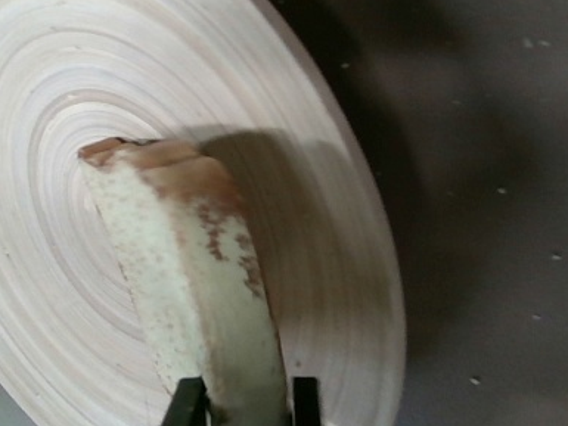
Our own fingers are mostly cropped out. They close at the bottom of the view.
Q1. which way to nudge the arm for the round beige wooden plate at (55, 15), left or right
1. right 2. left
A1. 2

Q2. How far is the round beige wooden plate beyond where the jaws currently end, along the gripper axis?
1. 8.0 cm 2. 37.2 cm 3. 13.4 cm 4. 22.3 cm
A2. 1

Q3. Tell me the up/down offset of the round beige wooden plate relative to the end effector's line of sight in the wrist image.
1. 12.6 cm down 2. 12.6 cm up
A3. 2

